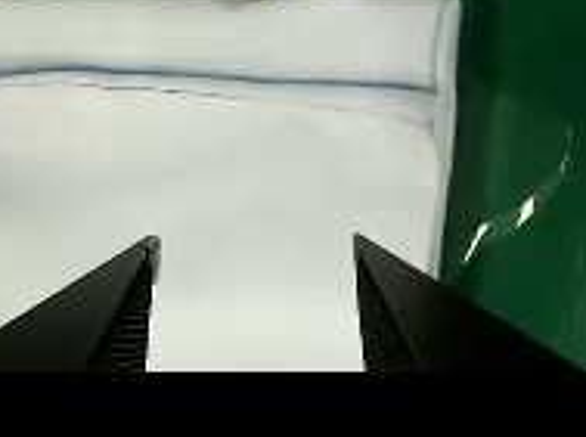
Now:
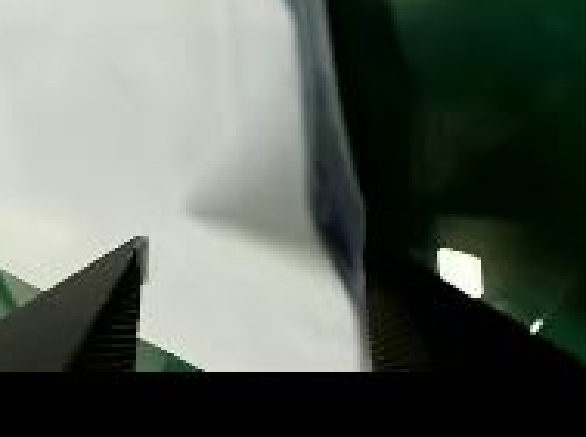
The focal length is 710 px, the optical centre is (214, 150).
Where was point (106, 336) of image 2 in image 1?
on the gripper
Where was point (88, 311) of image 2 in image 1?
on the gripper
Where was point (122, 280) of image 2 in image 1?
on the gripper
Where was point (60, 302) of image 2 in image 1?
on the gripper
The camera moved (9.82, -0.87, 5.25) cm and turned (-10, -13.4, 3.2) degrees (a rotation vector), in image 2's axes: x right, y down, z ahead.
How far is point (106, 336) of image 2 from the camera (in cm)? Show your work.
Match in image 1: it moves with the camera, so can't triangulate
Depth ~ 13.5 cm
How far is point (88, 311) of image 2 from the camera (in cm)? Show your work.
Match in image 1: it moves with the camera, so can't triangulate
Depth ~ 12.5 cm
